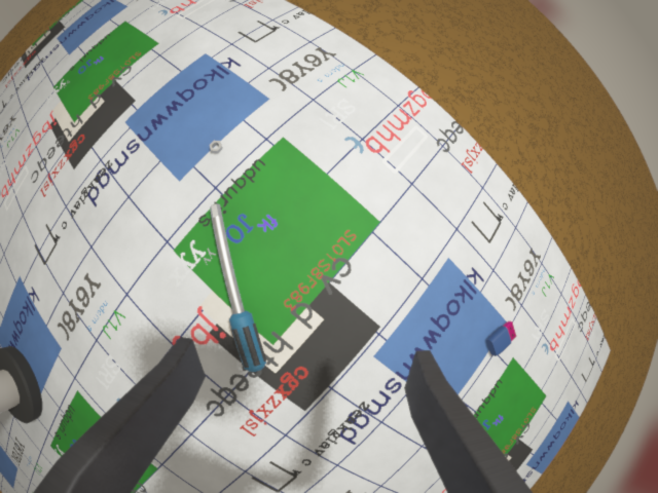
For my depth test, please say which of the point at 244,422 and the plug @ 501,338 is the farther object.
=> the plug @ 501,338
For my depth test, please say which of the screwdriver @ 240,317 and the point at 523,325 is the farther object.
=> the point at 523,325
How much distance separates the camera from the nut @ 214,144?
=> ~20.5 cm
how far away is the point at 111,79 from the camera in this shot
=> ~19.6 cm
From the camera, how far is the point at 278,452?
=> ~18.6 cm
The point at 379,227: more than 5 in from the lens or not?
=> yes
